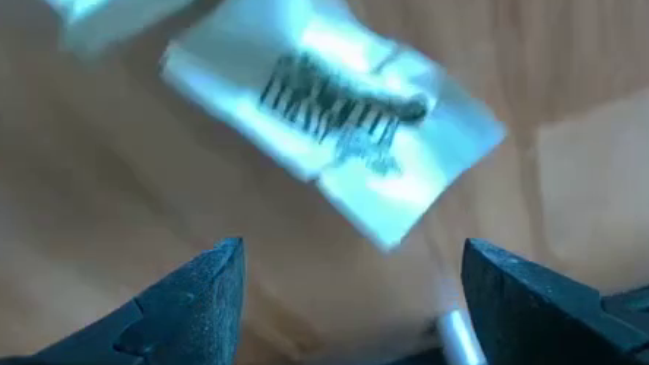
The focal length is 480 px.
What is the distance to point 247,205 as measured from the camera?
11.1cm

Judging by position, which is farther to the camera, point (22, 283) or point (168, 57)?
point (22, 283)

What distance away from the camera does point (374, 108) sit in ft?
0.309

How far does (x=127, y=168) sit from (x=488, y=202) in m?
0.087

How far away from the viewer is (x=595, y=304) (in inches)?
2.91

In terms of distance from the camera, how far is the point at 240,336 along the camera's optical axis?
15.2 cm

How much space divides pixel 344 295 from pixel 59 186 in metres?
0.083

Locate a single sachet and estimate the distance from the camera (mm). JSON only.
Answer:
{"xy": [335, 107], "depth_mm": 93}

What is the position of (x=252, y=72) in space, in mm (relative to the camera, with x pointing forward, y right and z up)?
(85, -13, 20)

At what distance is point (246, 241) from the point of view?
0.120m

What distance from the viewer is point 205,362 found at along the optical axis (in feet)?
0.259

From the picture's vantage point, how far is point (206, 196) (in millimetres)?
107

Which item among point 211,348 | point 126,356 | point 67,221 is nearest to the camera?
point 126,356

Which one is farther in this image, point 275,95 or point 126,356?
point 275,95

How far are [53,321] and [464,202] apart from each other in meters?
0.118

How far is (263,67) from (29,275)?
8.4 centimetres

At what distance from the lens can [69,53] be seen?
0.080 metres

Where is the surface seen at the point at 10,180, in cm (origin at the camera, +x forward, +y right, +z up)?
(9.7, -6.5, 0.0)
